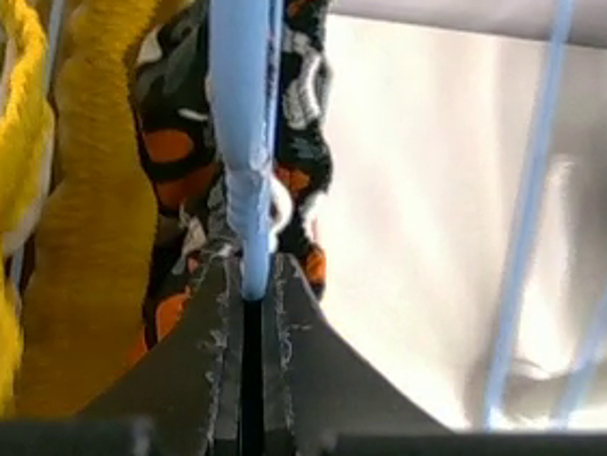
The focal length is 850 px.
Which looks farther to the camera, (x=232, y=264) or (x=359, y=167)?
(x=359, y=167)

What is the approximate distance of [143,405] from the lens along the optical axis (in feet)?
0.268

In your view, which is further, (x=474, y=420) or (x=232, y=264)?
(x=474, y=420)

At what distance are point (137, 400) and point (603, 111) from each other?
2.142 ft

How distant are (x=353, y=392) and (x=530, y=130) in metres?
0.602

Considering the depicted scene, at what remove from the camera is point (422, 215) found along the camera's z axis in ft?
2.030

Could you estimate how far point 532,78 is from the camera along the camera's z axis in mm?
671

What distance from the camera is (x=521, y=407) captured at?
21.75 inches

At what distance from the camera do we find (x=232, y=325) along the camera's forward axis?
0.348 ft

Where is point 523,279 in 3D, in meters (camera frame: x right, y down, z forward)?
(0.157, 0.036, 0.612)

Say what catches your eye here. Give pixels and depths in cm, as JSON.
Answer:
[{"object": "yellow shorts", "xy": [106, 35], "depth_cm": 30.4}]

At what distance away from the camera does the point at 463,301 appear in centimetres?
60.7

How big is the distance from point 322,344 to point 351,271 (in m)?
0.498

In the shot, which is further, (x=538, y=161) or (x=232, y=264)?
(x=538, y=161)

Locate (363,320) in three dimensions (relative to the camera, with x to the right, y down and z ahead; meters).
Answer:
(0.041, 0.063, 0.588)

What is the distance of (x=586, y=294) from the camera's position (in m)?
0.614

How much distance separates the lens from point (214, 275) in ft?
0.417

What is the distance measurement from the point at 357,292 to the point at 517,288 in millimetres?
112
